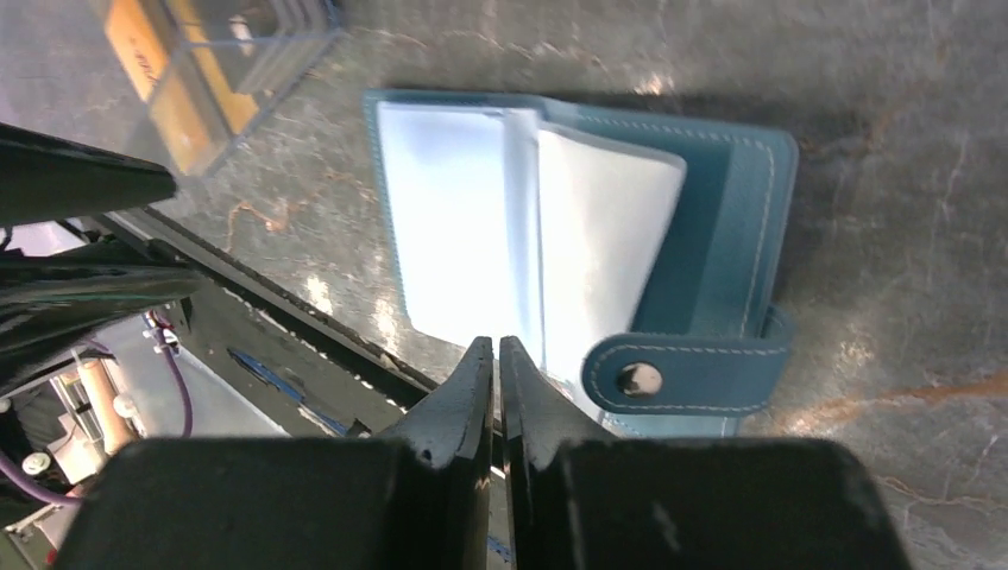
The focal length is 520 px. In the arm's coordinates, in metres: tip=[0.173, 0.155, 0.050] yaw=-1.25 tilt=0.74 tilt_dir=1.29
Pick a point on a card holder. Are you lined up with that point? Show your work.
Card holder: at (729, 347)
Spot straight below the gripper: (558, 299)
Gap right in the image ≈ 0.059 m
Gap up in the image ≈ 0.015 m (measured in the arm's xy plane; from this camera angle, the point appears below the landing spot)
Image right, in the arm's axes = (cos(yaw), sin(yaw)) = (cos(-1.25), sin(-1.25)) = (0.315, -0.949)
Image up, in the arm's axes = (-sin(yaw), cos(yaw)) = (0.949, 0.315)
Move = gap right × image right + gap up × image up = 0.059 × (0.315, -0.949) + 0.015 × (0.949, 0.315) = (0.033, -0.051) m
Goal = tip + move = (0.173, 0.155) + (0.033, -0.051) = (0.206, 0.104) m
Distance to move = √(0.033² + (-0.051)²) = 0.061 m
Lined up (within 0.02 m)? 0.061 ≥ 0.02, so no
